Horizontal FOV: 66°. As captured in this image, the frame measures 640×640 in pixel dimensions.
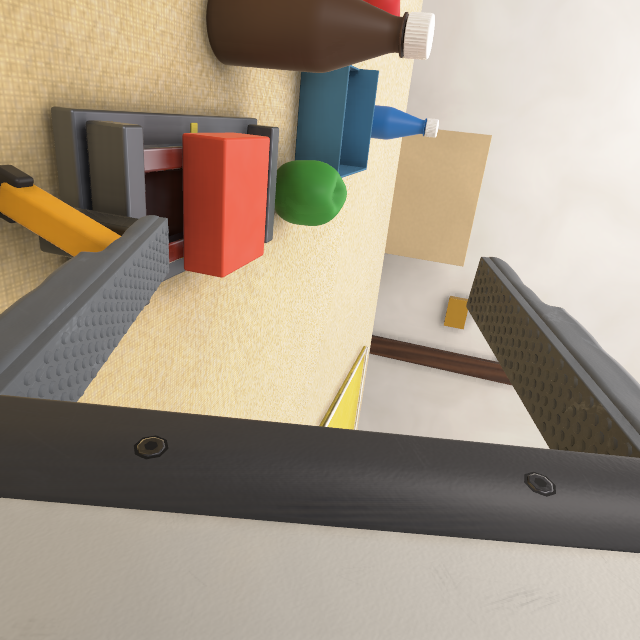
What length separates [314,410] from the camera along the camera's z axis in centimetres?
97.3

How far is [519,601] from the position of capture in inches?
2.22

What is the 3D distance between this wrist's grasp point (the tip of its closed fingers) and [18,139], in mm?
158

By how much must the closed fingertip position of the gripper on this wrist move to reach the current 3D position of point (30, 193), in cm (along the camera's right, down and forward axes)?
(-12.5, -3.0, 0.2)

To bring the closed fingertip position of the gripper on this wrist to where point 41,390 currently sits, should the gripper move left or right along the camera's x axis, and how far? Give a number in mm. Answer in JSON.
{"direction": "left", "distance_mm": 63}

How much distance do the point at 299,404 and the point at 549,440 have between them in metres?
0.726

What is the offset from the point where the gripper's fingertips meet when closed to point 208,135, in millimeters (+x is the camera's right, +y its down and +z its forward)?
(-71, -91, 99)

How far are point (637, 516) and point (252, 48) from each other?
1.228 ft

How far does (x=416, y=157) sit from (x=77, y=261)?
198.0 centimetres

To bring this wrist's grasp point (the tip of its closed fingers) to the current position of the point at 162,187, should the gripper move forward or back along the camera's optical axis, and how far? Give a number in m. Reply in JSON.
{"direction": "forward", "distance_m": 0.113}

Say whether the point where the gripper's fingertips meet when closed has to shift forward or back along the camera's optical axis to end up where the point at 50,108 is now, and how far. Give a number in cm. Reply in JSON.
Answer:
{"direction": "forward", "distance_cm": 3.8}

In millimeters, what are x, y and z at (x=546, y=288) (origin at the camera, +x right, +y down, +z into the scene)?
(1064, -148, 2306)

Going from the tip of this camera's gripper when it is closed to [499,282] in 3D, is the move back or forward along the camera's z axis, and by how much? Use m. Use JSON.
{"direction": "back", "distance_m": 0.024}

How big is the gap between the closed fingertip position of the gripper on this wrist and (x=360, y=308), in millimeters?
1045

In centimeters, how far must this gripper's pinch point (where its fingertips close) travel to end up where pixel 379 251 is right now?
117.2

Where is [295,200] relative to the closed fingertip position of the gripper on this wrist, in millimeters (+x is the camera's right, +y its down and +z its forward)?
(-27, -99, 296)

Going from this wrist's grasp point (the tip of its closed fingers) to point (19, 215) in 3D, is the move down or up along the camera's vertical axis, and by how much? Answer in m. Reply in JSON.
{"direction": "up", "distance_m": 0.021}

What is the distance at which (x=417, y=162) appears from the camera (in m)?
1.973

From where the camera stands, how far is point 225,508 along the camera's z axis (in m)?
0.064

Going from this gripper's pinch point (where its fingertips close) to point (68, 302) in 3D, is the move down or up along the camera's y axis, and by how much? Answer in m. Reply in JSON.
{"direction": "down", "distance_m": 0.019}
